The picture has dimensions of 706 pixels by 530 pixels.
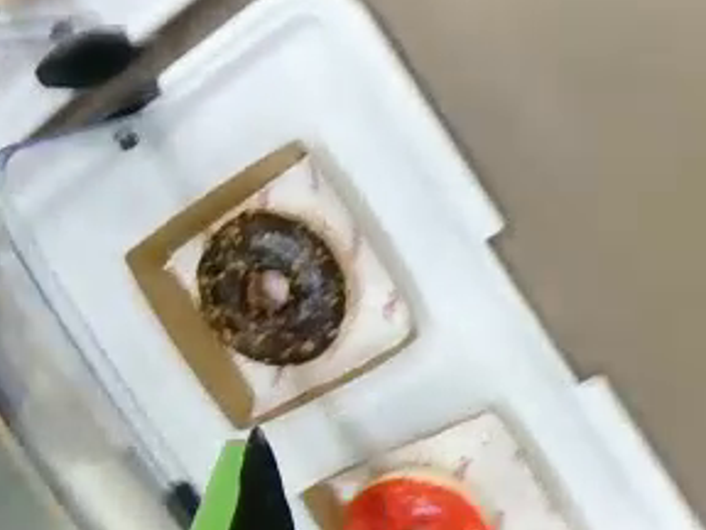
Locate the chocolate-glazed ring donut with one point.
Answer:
(273, 285)

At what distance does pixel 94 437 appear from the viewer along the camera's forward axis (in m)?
0.530

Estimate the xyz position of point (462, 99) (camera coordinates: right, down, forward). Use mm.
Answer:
(58, -89, 470)

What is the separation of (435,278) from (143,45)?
0.678 feet

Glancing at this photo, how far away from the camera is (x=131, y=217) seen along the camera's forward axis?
1.644ft

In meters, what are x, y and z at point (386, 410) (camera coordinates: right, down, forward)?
(0.018, 0.083, 0.503)

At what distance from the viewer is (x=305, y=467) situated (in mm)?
516

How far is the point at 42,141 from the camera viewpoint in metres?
0.497

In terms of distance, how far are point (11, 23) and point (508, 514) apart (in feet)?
1.335

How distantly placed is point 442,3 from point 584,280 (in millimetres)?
171

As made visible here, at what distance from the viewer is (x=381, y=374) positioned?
50.0 cm

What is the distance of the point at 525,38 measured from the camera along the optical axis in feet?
1.504

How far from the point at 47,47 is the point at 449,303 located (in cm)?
26.9

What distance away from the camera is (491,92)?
46.7cm

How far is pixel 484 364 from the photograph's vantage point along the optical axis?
494 millimetres
